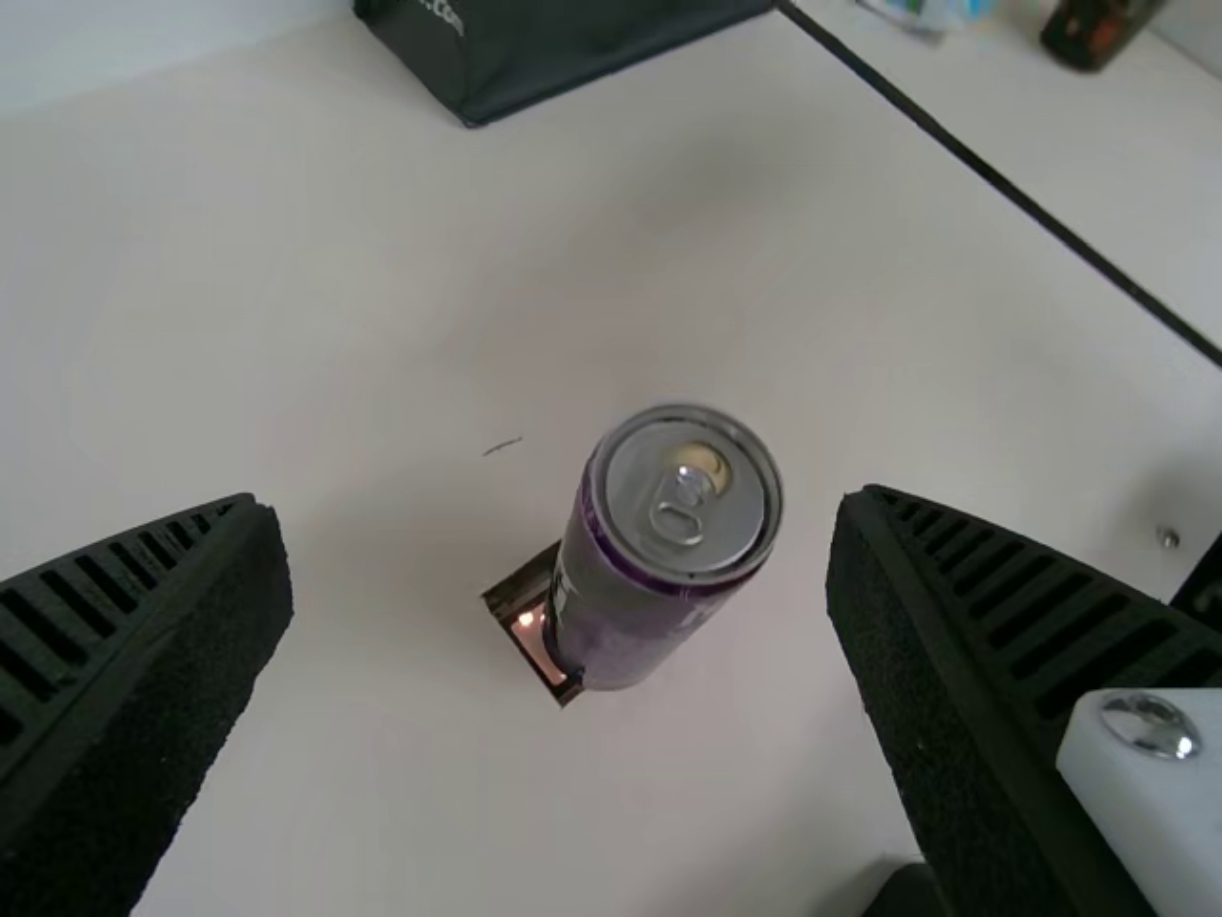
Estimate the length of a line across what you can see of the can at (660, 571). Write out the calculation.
Real size ~ 5.4 cm
Endpoints: (579, 486), (706, 620)
Apparent size = sqrt((706 - 579)**2 + (620 - 486)**2) = 185 px
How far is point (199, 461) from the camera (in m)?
0.34
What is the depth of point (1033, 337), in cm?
45.3
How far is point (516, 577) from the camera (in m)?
0.34
